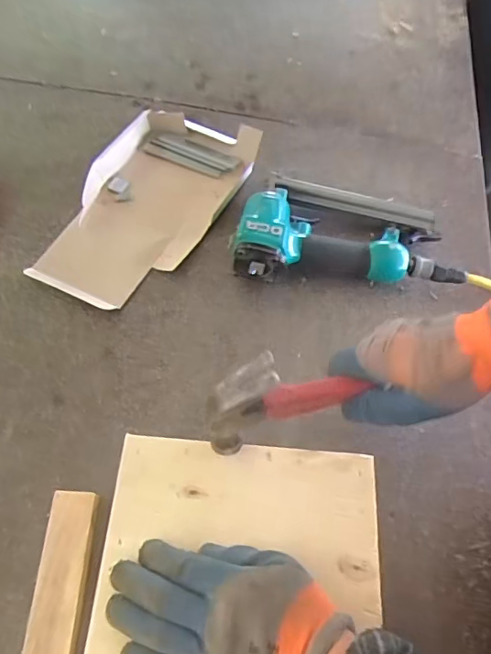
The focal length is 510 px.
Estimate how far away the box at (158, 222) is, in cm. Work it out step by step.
Edge pixels: (245, 125), (104, 309)
Actual size ≈ 28.2 cm
Size in pixels = √((245 - 104)² + (309 - 125)²) = 232 px
Distance from the camera = focal length · actual size / size in pixels = 510 · 28.2 / 232 = 62.0 cm
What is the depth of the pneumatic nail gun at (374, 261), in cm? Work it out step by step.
Edge pixels: (233, 268), (465, 274)
Actual size ≈ 27.3 cm
Size in pixels = √((465 - 233)² + (274 - 268)²) = 232 px
Distance from the camera = focal length · actual size / size in pixels = 510 · 27.3 / 232 = 60.0 cm
